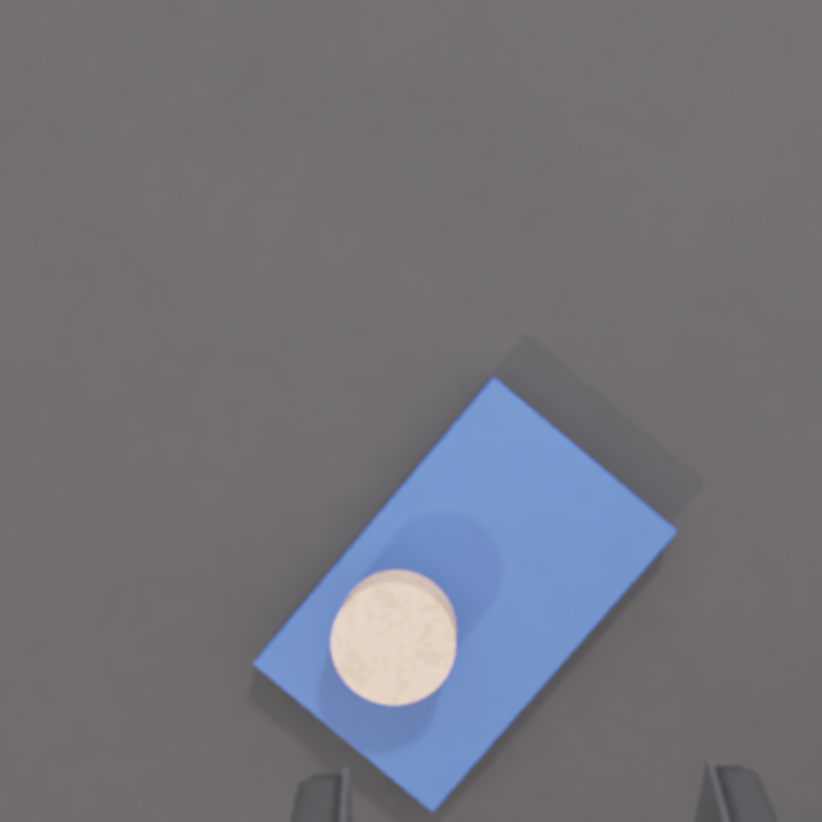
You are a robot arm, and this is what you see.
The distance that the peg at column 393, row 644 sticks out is 13 millimeters.
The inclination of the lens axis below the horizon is 85°.
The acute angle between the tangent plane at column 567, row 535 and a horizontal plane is 0°.
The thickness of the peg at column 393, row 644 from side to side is 29 millimeters.
